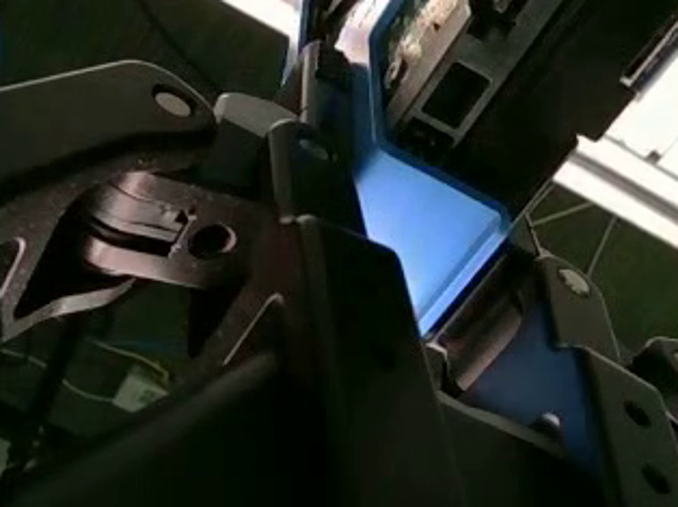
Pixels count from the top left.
Point (x=3, y=492) and point (x=14, y=134) differ in depth, and the closer of them is point (x=3, y=492).
Along the camera's viewing axis, point (x=87, y=234) is 105 mm out.
Measured from the camera, point (x=359, y=505) is 68 mm away.
The camera is separated from point (x=478, y=26) by 126 mm.
Point (x=175, y=83) is at a depth of 112 mm.
Looking through the camera, point (x=452, y=59) is about 127 mm away.
